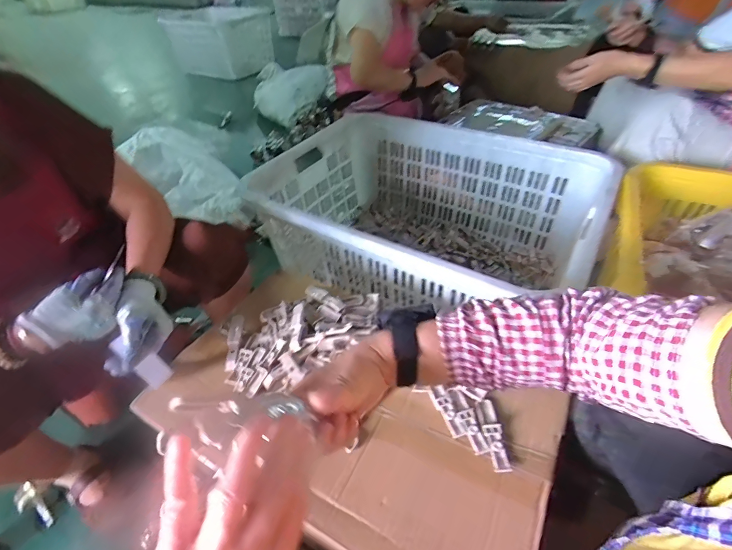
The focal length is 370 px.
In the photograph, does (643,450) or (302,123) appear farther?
(302,123)

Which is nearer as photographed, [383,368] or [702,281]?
[383,368]

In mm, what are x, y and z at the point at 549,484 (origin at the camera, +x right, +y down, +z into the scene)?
(224, 256, 446)

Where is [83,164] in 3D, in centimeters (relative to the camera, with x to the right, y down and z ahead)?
(-52.9, -20.7, 68.5)

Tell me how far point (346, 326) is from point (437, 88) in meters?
0.916

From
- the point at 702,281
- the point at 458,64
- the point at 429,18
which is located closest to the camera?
the point at 702,281

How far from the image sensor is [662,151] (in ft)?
2.979

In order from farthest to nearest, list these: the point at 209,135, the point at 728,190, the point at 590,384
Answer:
the point at 209,135 → the point at 728,190 → the point at 590,384

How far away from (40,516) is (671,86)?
5.493ft

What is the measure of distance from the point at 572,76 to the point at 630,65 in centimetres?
11.3

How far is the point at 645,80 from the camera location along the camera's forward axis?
827 millimetres

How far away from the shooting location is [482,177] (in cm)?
108.6

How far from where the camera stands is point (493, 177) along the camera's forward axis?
1.070 meters

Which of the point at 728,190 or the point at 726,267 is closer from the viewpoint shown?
the point at 726,267

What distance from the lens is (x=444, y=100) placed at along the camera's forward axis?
1297mm

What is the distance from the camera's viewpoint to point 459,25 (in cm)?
164.9

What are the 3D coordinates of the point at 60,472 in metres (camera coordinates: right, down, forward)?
(-0.596, 0.386, 0.713)

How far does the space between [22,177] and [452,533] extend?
0.868 meters

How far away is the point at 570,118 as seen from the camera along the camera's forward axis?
124.8cm

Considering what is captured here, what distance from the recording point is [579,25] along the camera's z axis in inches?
64.83

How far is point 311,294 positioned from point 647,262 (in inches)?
24.12

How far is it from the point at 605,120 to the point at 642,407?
126.1 centimetres

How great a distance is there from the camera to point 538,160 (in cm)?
95.7
